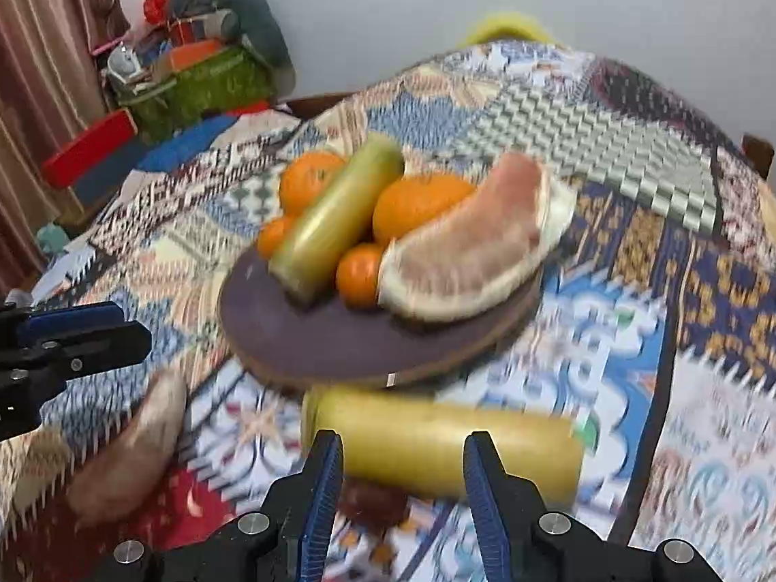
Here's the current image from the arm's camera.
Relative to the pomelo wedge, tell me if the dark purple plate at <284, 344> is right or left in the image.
Left
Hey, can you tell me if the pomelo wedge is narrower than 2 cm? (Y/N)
N
